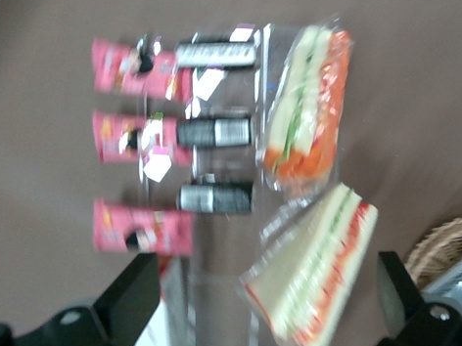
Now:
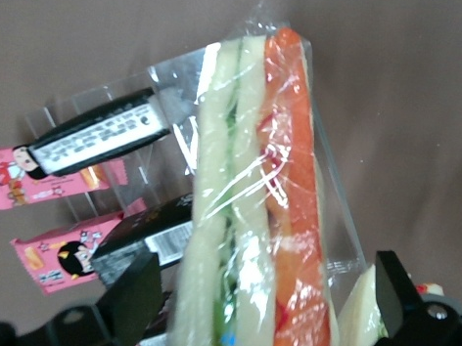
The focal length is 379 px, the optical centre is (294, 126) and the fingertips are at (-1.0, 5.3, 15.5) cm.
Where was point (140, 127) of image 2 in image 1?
[241, 56]
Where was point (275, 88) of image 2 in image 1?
[334, 54]
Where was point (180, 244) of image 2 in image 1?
[235, 134]
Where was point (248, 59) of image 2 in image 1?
[322, 37]
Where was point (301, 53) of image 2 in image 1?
[348, 46]
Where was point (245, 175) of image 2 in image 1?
[312, 84]
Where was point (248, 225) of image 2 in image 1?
[309, 104]
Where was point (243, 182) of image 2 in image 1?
[310, 85]
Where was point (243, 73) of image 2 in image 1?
[318, 43]
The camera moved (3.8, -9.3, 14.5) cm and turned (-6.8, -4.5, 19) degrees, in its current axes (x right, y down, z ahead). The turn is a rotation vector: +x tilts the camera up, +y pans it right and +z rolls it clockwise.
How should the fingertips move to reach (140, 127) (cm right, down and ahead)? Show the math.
Match in image 1: (241, 56)
Lens distortion: small
Without the rotation = (241, 56) rotated by (6.8, 4.5, -19) degrees = (242, 27)
Shift in x = 242 − 140 = 102 px
Pixels from centre = 242 − 294 = -52 px
Depth = (focal length × move right − pixels from centre × move ahead) ÷ shift = (379 × 3.8 − (-52) × 14.5) ÷ 102 = (1440.2 − (-754)) ÷ 102 = 2194.2 ÷ 102 = 21.5 cm
Right of the camera = (x − centre x) × depth ÷ focal length = (140 − 294) × 21.5 ÷ 379 = -8.7 cm
Down from the camera = (y − centre y) × depth ÷ focal length = (127 − 126) × 21.5 ÷ 379 = 0.1 cm
Offset = (right, down, depth) − fingertips = (-8.7, 0.1, 21.5) − (-1.0, 5.3, 15.5) = (-7.7, -5.2, 6.0) cm
Would closing now pinch that exact spot? no
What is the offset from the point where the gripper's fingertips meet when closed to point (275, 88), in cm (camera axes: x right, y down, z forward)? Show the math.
Match in image 1: (334, 54)
Lens distortion: small
Without the rotation = (334, 54) rotated by (6.8, 4.5, -19) degrees = (331, -9)
Shift in y = -9 − 88 = -97 px
Pixels from centre = -9 − 126 = -135 px
Depth = (focal length × move down − pixels from centre × move ahead) ÷ shift = (379 × (-9.3) − (-135) × 14.5) ÷ (-97) = (-3524.7 − (-1957.5)) ÷ (-97) = -1567.2 ÷ (-97) = 16.2 cm
Right of the camera = (x − centre x) × depth ÷ focal length = (275 − 294) × 16.2 ÷ 379 = -0.8 cm
Down from the camera = (y − centre y) × depth ÷ focal length = (88 − 126) × 16.2 ÷ 379 = -1.6 cm
Offset = (right, down, depth) − fingertips = (-0.8, -1.6, 16.2) − (-1.0, 5.3, 15.5) = (0.2, -6.9, 0.7) cm
Would closing now pinch that exact spot? no
